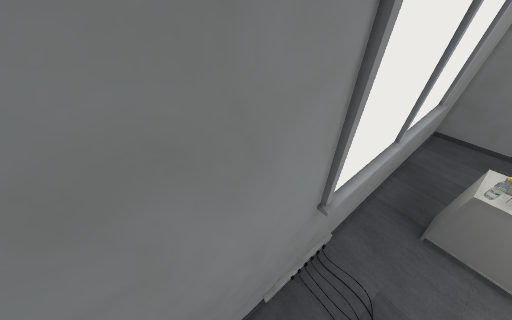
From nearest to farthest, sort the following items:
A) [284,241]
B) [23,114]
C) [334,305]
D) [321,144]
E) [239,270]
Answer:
[23,114]
[321,144]
[239,270]
[284,241]
[334,305]

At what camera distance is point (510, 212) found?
132.3 cm

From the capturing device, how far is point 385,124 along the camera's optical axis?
1.118 m

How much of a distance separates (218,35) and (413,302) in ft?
8.028

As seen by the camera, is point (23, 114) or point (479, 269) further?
point (479, 269)

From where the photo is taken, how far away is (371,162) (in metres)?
1.377

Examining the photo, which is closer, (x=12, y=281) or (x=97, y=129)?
(x=97, y=129)

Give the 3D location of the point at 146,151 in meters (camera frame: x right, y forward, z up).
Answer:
(-0.195, 0.323, 0.015)

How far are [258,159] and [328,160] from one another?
18.91 inches

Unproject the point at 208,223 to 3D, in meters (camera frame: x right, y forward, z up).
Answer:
(-0.143, 0.546, -0.192)

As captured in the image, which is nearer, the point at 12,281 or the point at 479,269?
the point at 12,281

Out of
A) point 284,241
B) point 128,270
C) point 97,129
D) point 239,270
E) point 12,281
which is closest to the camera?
point 97,129

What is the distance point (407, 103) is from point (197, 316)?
67.95 inches

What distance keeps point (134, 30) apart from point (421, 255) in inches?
107.69

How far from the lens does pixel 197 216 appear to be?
49.9cm

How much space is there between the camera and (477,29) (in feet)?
4.219

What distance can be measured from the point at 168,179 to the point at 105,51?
23.4 centimetres

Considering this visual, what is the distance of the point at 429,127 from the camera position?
250.8 centimetres

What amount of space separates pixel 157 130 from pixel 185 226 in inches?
11.43

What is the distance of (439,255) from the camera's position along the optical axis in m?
1.857

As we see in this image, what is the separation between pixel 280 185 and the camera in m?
0.702

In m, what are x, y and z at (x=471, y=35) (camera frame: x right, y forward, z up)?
(1.513, 1.271, 0.874)

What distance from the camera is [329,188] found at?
3.341 feet
